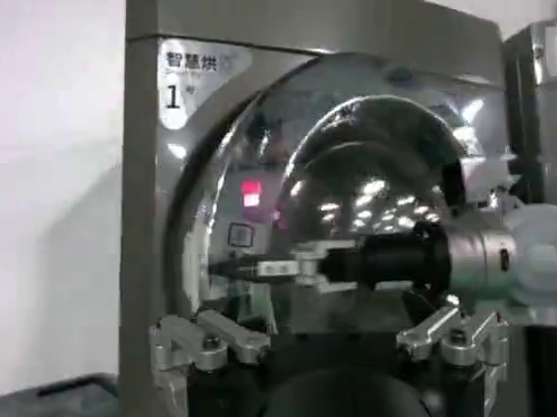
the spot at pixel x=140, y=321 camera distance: 472 millimeters.
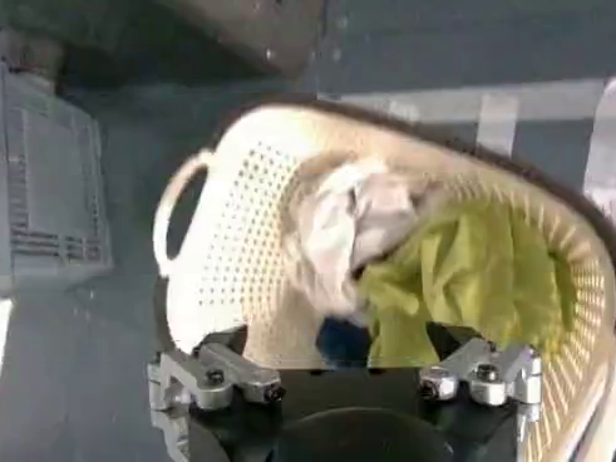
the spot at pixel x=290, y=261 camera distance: 489 millimeters.
